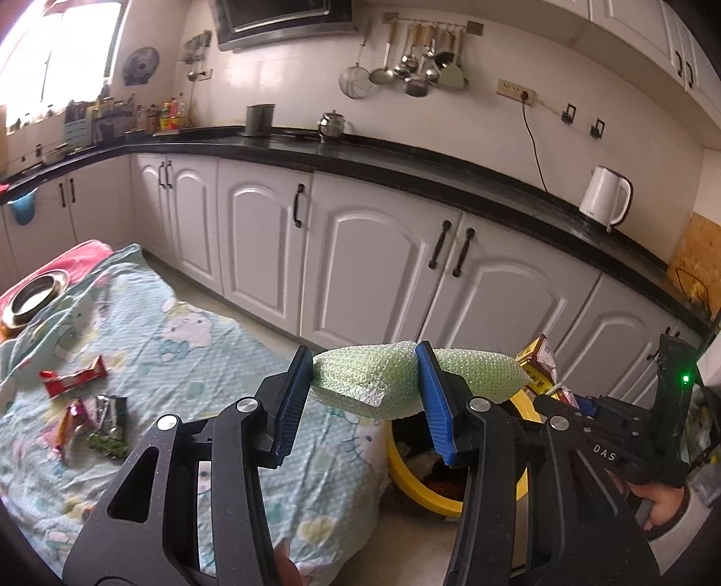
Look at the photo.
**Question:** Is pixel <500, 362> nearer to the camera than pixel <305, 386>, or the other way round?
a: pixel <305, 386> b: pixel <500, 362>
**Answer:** a

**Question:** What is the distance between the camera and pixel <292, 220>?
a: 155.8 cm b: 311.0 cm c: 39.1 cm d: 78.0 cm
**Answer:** d

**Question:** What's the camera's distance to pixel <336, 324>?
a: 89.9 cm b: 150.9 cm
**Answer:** a

